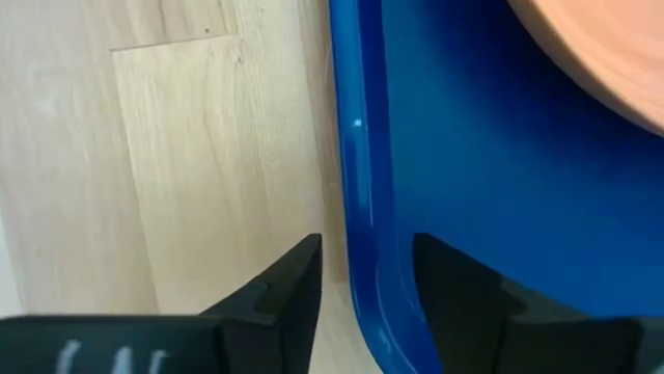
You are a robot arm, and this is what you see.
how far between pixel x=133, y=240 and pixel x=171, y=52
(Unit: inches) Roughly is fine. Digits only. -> 3
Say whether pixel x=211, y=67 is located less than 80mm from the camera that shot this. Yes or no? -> no
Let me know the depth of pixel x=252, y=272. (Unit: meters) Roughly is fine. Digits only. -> 0.12
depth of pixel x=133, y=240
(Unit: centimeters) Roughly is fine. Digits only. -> 12
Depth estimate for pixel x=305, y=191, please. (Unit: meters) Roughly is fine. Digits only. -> 0.13
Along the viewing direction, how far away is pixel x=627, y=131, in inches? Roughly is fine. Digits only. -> 5
